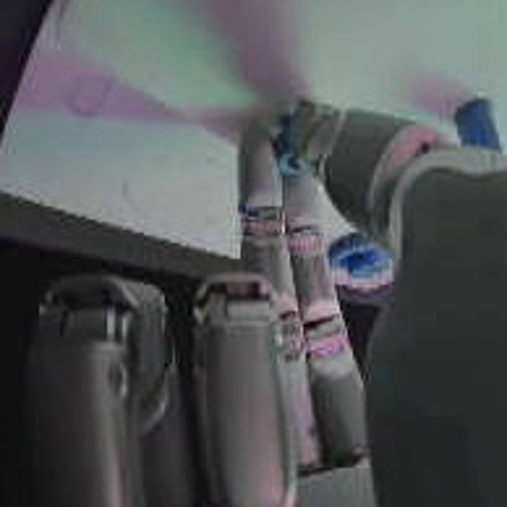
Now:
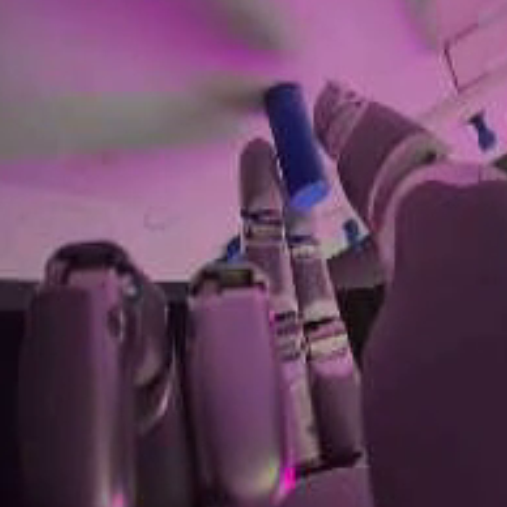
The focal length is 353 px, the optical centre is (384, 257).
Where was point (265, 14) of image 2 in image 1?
[489, 30]
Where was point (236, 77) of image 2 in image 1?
[439, 79]
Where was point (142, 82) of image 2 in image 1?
[358, 55]
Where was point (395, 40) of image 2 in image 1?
out of view
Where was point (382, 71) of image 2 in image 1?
out of view
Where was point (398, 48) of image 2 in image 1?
out of view
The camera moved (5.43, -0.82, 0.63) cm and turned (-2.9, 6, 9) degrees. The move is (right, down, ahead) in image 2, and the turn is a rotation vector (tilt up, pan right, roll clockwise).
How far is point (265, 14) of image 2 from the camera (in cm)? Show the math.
Same point in image 1: (489, 30)
Lens distortion: too large to triangulate
Depth: about 10.4 cm
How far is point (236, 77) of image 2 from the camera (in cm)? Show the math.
Same point in image 1: (439, 79)
Lens distortion: too large to triangulate
Depth: about 12.0 cm
